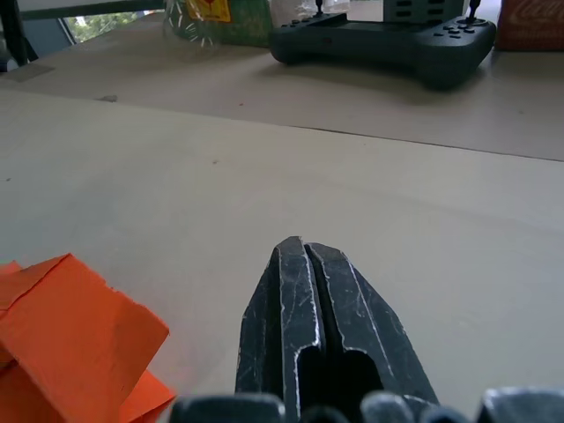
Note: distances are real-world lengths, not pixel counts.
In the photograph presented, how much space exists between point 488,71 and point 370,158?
16.5 centimetres

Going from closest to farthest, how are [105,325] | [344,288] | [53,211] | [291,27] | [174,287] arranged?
[344,288]
[105,325]
[174,287]
[53,211]
[291,27]

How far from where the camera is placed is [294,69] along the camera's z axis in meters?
0.373

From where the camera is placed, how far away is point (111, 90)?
0.414 meters

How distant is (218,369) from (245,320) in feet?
0.278

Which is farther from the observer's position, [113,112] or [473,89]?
[113,112]

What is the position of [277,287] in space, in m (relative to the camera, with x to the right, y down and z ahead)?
(-0.001, 0.016, 0.070)

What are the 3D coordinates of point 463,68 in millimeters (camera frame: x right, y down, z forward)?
(138, -108, 261)

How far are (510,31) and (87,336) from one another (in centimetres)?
37.9

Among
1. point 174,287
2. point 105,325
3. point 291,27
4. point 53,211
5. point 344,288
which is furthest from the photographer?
point 291,27

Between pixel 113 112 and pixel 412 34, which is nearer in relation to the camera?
pixel 412 34

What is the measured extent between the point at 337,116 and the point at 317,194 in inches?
3.64

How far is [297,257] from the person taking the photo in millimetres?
79

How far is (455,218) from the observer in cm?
18.1

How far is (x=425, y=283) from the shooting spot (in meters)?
0.154

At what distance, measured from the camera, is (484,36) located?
0.864 ft

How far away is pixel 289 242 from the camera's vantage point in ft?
0.290

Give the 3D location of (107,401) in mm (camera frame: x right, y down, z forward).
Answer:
(-53, 58, 104)

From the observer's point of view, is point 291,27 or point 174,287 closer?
point 174,287

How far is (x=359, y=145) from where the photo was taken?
243 millimetres

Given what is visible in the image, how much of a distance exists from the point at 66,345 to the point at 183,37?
43.3 centimetres

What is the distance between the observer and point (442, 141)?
22.9 centimetres

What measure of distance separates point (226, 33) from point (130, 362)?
1.338ft
